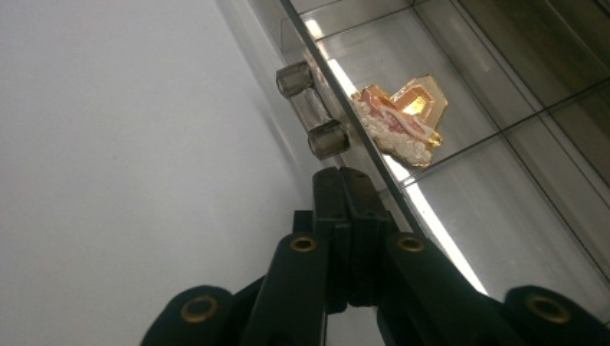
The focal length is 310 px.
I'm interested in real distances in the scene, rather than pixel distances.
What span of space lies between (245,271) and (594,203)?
13.8 cm

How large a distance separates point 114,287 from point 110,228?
0.019m

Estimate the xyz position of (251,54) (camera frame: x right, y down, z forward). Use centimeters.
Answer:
(-2.3, -5.0, 13.2)

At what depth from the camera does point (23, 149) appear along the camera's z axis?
0.358 feet

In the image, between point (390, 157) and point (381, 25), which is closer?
point (390, 157)

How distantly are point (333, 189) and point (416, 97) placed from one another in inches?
2.21

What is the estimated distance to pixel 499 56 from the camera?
0.467 ft

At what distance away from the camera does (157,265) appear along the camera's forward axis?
0.102 m

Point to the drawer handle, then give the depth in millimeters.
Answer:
(312, 110), 105 millimeters

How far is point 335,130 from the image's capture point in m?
0.098

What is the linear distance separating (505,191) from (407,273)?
0.089m

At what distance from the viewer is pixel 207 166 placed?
114 millimetres

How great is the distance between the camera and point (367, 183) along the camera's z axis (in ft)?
0.277

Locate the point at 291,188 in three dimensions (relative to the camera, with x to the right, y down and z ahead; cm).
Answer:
(-0.5, 0.6, 11.5)

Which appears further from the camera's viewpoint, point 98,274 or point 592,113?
point 592,113

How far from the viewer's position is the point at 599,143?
0.129 meters

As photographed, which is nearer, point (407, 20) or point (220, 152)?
point (220, 152)

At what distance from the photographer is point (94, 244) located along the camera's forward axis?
10.2cm
